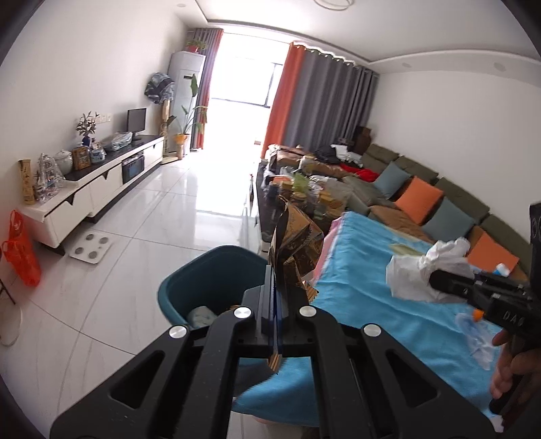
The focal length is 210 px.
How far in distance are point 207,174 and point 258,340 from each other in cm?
268.2

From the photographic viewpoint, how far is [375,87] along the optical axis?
3066mm

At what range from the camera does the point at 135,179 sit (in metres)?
1.805

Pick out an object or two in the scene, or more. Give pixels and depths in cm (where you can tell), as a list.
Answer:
- sofa [423,189]: 163.3 cm
- teal bin [189,280]: 32.2 cm
- white TV cabinet [101,186]: 122.4 cm
- crumpled golden-brown foil wrapper [296,243]
- bathroom scale [90,248]

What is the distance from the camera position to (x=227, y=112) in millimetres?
3388

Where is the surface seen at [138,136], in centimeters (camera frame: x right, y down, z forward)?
(-169.6, -104.1, 210.5)

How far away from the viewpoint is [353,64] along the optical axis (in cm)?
284.1

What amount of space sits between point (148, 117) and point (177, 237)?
6.862 feet

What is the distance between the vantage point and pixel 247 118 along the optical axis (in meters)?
3.482

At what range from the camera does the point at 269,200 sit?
1304 mm

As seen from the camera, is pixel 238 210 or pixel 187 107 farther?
pixel 187 107

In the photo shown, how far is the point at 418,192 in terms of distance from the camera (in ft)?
5.519

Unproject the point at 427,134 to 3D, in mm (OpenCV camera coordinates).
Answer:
(2001, -1080, 1966)

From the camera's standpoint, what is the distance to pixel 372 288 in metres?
0.287

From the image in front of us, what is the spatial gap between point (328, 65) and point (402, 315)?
395.2 cm

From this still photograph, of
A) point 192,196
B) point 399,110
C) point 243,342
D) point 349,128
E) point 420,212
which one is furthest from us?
point 349,128

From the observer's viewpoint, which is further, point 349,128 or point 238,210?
point 349,128

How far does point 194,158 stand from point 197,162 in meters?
0.185
